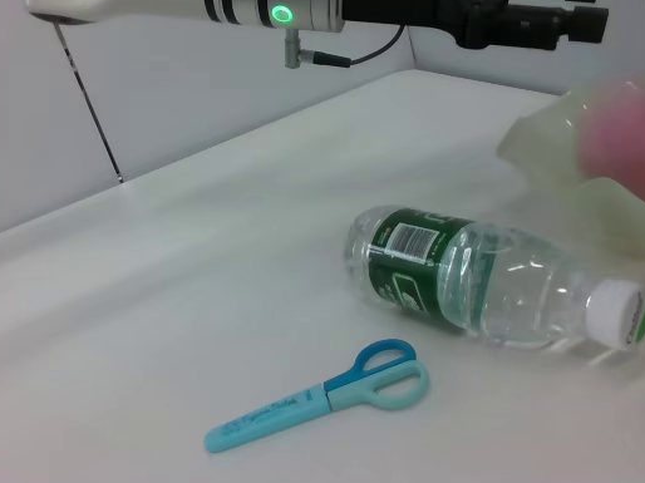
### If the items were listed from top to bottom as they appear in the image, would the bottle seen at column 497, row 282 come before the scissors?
yes

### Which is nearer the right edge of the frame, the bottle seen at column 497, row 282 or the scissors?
the bottle

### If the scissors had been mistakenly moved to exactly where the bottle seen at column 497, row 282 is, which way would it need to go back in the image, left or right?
left

